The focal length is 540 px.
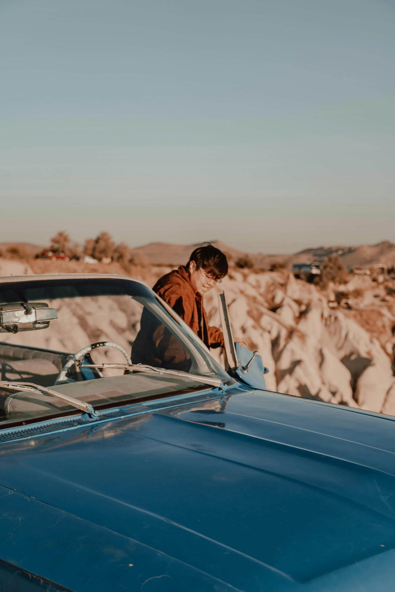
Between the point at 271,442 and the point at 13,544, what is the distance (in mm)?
958

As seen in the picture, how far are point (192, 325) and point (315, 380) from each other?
1012 centimetres

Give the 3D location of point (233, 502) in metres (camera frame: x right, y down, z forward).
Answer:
(0.10, 0.57, 1.49)

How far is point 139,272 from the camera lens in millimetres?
25797

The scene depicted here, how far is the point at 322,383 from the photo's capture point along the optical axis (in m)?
13.8

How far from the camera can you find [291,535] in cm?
135

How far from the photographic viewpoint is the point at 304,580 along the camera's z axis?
120 centimetres

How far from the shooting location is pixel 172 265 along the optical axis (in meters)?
33.2

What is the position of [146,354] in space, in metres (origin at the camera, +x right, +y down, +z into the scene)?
(-0.30, 0.35, 3.25)

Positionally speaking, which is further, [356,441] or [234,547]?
[356,441]

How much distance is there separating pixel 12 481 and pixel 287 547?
831 millimetres

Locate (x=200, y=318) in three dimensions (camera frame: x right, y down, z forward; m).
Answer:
(0.02, 0.17, 4.09)

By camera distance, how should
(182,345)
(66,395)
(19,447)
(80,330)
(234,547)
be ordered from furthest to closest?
(80,330) > (182,345) > (66,395) > (19,447) > (234,547)

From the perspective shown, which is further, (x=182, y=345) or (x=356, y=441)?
(x=182, y=345)

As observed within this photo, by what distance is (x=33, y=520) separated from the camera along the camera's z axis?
1422 mm

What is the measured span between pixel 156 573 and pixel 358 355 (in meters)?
16.2

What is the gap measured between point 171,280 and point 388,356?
15.9m

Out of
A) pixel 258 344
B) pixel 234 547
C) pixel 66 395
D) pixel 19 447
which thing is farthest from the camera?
pixel 258 344

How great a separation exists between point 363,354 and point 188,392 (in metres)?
14.8

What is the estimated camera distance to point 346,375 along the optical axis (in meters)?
14.9

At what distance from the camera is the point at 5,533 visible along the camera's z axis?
139 centimetres

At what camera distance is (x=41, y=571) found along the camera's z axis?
4.12 feet
